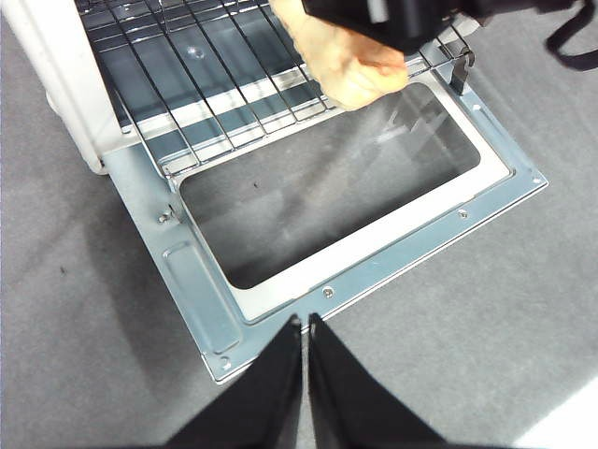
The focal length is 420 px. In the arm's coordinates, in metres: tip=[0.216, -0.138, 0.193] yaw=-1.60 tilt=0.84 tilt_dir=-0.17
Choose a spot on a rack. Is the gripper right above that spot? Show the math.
Rack: at (204, 121)
Spot straight below the gripper: (268, 380)
Offset right in the image ≈ -0.055 m
Offset up in the image ≈ 0.167 m
Image right, in the arm's axes = (cos(yaw), sin(yaw)) = (cos(-1.60), sin(-1.60)) = (-0.029, -1.000)
Image up, in the arm's axes = (-sin(yaw), cos(yaw)) = (1.000, -0.029)
Move = offset right · image right + offset up · image up = -0.055 · (-0.029, -1.000) + 0.167 · (1.000, -0.029) = (0.169, 0.050) m
New position = tip + move = (0.216, -0.138) + (0.169, 0.050) = (0.385, -0.088) m
Length of the move = √(0.169² + 0.050²) = 0.176 m
Lined up (within 0.02 m)? 0.176 ≥ 0.02, so no
